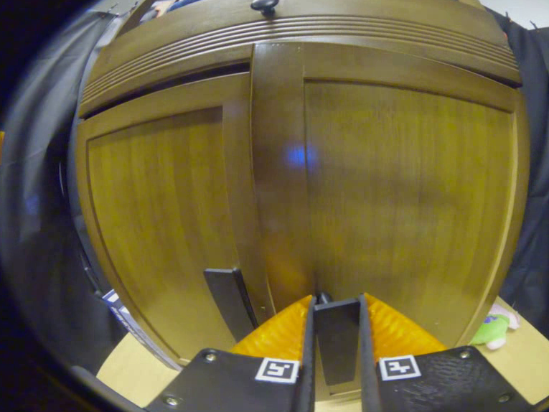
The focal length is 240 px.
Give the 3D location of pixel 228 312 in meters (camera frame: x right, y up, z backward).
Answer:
(-0.052, -0.117, -0.204)

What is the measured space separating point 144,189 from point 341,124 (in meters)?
0.19

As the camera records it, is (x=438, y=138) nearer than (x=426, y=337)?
No

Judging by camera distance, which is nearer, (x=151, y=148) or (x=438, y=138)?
(x=438, y=138)

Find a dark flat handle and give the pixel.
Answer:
[336,337]

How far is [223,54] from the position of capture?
0.501ft

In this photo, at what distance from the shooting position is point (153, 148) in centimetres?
18.9

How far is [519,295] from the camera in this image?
514 millimetres

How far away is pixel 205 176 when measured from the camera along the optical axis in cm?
18.9

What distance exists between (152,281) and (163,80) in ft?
0.81

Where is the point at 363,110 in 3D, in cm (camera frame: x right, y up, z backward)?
(5.8, 7.6, -13.8)

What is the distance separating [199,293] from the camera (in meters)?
0.24

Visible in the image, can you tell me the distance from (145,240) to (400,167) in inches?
10.22

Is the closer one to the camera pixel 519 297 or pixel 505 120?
pixel 505 120

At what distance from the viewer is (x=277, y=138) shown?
139 mm

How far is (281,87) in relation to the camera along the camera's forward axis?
0.13m

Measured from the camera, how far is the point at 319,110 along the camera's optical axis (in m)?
0.14

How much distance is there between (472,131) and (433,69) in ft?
0.23
